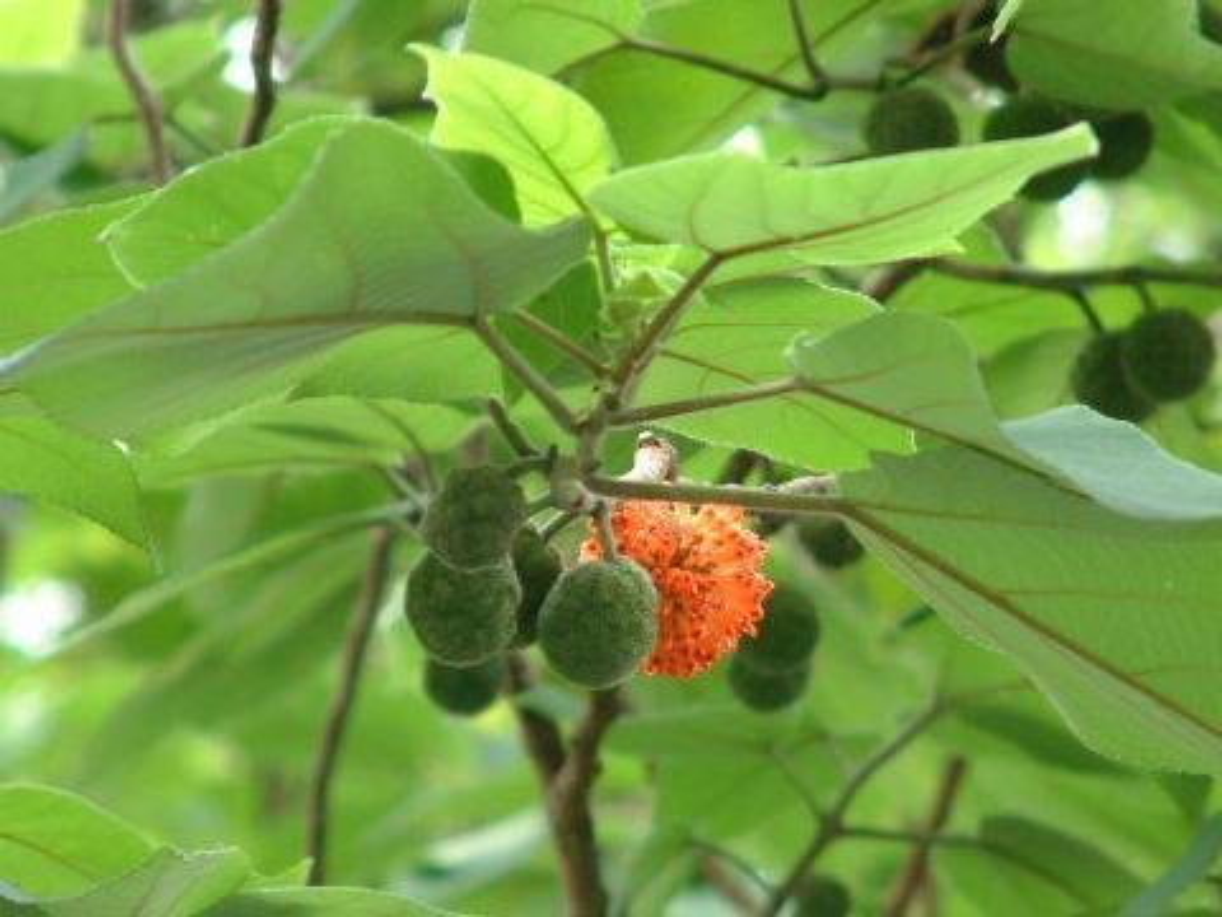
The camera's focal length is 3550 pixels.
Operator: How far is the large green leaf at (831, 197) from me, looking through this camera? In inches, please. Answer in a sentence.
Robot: The distance from the camera to the large green leaf at (831, 197) is 20.6 in.
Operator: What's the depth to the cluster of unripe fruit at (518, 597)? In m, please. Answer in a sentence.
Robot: Measured from the camera, the cluster of unripe fruit at (518, 597) is 0.579 m away.
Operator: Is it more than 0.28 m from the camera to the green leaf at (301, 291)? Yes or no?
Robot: Yes.
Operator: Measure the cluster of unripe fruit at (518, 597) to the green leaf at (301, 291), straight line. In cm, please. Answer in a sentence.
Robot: The distance separating the cluster of unripe fruit at (518, 597) and the green leaf at (301, 291) is roughly 8.2 cm.
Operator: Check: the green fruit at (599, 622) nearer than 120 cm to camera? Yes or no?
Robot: Yes.
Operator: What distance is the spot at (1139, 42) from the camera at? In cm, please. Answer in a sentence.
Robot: The spot at (1139, 42) has a depth from the camera of 67.2 cm.
